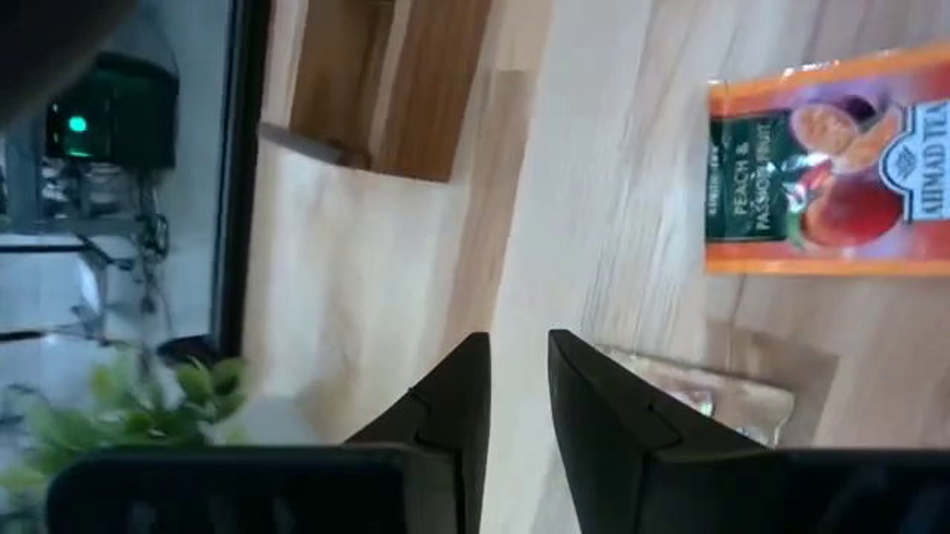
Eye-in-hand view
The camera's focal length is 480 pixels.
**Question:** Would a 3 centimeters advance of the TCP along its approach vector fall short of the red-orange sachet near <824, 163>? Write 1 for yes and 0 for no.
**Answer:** 1

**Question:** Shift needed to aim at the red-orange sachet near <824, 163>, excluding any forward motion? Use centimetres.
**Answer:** Pointing the fingers straight at the red-orange sachet near <824, 163> calls for a shift of 9.7 centimeters to the right and 3.6 centimeters up.

